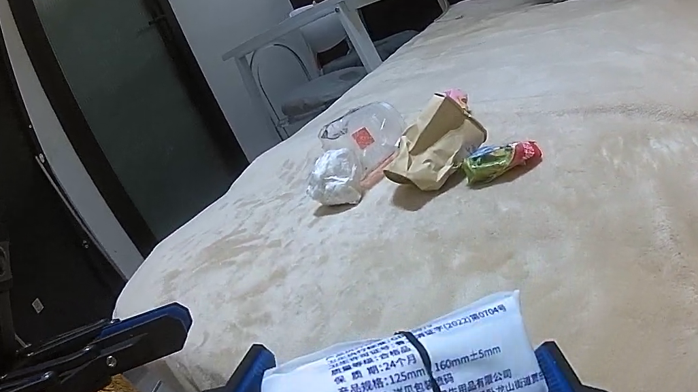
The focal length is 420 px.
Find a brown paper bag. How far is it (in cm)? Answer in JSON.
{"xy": [444, 133], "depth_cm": 35.8}
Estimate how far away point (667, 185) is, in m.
0.253
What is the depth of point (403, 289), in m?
0.285
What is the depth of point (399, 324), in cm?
26.2
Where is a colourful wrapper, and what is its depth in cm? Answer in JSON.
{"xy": [486, 164], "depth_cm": 34.1}
